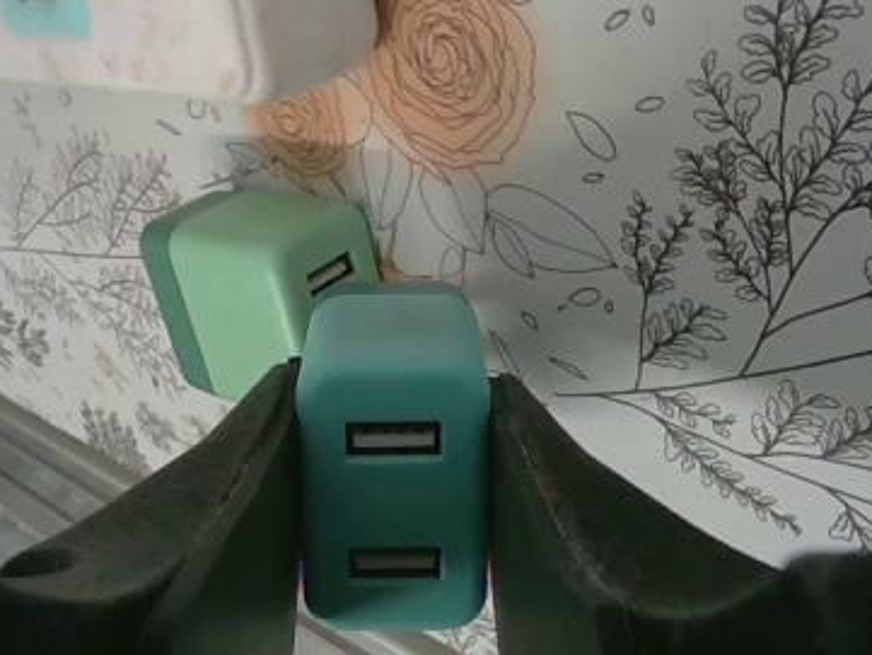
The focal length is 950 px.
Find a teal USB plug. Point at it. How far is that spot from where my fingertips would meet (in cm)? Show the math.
Where the fingertips would meet: at (397, 389), depth ≈ 14.9 cm
Teal USB plug: at (394, 378), depth ≈ 12.3 cm
Ahead = object depth - fingertip depth = 12.3 - 14.9 = -2.6 cm
Right of the fingertips ≈ 0.0 cm
Down from the fingertips ≈ -0.5 cm
Total distance = sqrt(ahead^2 + right^2 + down^2) = sqrt((-2.6)^2 + 0.0^2 + (-0.5)^2) = 2.6 cm
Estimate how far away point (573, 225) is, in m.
0.154
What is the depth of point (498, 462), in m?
0.114
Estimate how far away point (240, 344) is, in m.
0.187
